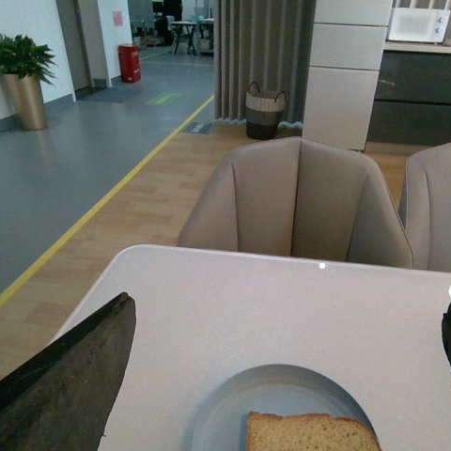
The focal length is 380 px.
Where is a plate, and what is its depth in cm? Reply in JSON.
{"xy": [235, 409], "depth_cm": 44.9}
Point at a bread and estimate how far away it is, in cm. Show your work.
Location: (311, 434)
Edges: (247, 431), (370, 431)
Apparent size = 370 - 247 = 123 px
Real size ≈ 13.1 cm
Distance = focal length · real size / apparent size = 380 · 13.1 / 123 = 40.5 cm
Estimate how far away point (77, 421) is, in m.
0.074
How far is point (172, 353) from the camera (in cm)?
53.3
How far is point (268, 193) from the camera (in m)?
0.794
